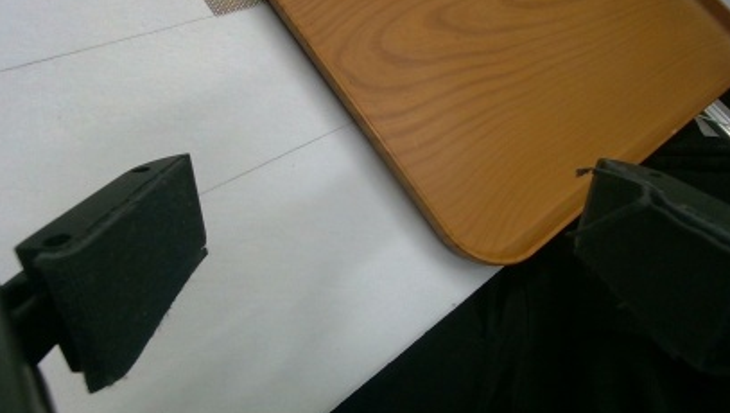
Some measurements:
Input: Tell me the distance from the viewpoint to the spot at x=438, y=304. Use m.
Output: 0.18 m
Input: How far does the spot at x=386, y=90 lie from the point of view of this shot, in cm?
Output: 22 cm
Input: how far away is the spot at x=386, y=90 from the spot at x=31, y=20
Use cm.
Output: 18 cm
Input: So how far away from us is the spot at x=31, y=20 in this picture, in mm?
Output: 182 mm
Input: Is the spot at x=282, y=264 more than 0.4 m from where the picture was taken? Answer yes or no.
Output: No
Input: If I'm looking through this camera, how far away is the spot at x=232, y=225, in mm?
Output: 171 mm
